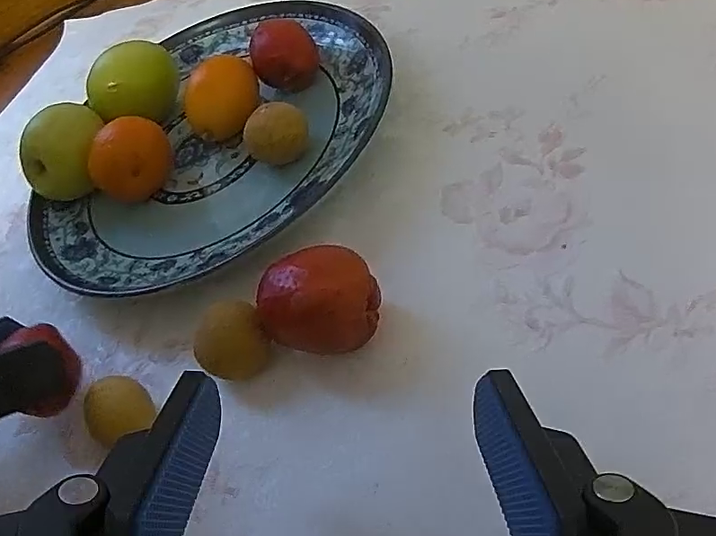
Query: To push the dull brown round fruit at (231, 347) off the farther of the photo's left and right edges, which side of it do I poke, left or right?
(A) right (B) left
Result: B
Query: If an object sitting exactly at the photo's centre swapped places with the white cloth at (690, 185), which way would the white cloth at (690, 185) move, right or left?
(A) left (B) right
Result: A
